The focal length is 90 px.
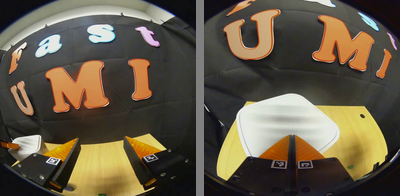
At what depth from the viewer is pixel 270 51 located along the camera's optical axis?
13.30 inches

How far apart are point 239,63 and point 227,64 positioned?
0.286 ft

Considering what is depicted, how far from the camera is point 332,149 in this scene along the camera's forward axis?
1.363 feet

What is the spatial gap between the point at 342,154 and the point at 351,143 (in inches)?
4.48

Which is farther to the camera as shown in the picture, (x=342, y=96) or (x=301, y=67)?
(x=342, y=96)

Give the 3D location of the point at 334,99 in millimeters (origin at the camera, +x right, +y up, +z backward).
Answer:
(263, -14, -657)

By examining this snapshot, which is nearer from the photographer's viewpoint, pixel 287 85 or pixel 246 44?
pixel 246 44

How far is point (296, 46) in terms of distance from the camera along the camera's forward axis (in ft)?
1.112

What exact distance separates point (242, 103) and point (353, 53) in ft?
2.976

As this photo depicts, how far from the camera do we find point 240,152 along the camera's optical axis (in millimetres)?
318

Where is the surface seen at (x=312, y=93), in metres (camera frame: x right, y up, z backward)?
(0.070, 0.033, -0.590)

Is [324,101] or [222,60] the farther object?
[324,101]

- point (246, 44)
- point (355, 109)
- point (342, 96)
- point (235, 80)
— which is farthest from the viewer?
point (355, 109)

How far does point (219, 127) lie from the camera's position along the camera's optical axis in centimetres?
53.8

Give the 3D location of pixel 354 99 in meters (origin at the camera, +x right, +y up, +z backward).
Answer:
(0.468, -0.011, -0.676)

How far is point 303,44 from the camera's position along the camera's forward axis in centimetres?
33.4

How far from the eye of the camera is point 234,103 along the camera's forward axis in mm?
580

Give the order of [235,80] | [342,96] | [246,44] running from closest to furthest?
1. [246,44]
2. [235,80]
3. [342,96]

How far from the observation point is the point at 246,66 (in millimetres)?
390

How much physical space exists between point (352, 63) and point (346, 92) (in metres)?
0.257

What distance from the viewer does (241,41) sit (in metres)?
0.263

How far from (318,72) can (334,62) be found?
4.60 inches

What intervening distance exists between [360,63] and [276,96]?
2.034 ft
